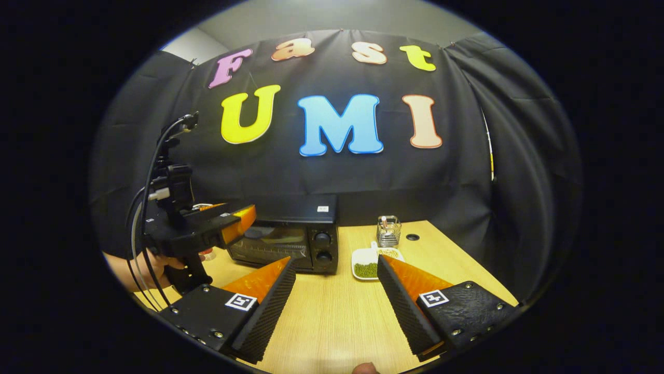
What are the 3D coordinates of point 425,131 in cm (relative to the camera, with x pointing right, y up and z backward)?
(40.9, 29.7, -61.3)

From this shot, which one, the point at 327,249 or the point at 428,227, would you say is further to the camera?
the point at 428,227

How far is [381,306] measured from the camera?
10.35 inches

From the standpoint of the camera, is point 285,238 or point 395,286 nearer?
point 395,286

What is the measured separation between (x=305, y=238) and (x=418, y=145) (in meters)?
0.609

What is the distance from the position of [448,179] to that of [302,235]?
695 millimetres

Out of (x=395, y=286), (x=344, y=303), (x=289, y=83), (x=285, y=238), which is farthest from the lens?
(x=289, y=83)

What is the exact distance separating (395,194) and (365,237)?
24.3 centimetres

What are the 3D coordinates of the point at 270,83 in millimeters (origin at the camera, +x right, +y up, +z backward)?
(-301, 582, -593)

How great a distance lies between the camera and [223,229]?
0.212 meters

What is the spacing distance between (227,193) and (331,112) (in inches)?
25.12

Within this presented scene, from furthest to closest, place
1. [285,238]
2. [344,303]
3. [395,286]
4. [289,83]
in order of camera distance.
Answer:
1. [289,83]
2. [285,238]
3. [344,303]
4. [395,286]

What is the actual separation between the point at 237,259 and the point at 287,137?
0.550 meters

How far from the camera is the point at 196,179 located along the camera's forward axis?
0.682m

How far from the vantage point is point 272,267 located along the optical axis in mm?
125

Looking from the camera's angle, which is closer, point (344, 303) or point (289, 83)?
point (344, 303)

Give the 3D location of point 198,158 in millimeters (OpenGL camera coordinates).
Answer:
(-725, 199, -659)

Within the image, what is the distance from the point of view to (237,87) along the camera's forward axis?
0.593m

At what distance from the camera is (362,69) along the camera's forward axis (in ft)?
1.884

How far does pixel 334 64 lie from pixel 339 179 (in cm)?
63.8

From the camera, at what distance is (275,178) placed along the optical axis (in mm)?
671

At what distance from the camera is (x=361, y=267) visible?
1.333ft

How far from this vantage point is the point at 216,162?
2.173 ft
